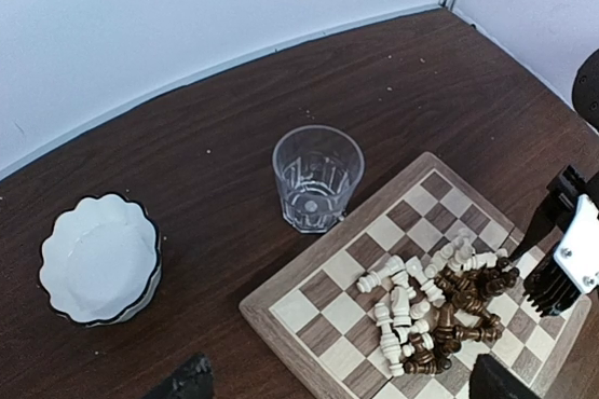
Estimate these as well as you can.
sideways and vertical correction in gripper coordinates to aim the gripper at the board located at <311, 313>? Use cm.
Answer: Left by 2.8 centimeters and down by 14.7 centimeters.
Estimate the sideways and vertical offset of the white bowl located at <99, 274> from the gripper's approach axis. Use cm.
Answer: Left by 25.1 centimeters and down by 12.4 centimeters.
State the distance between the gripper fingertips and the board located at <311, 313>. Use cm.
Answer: 23.3 centimeters.
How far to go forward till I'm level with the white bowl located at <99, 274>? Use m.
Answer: 0.185 meters.
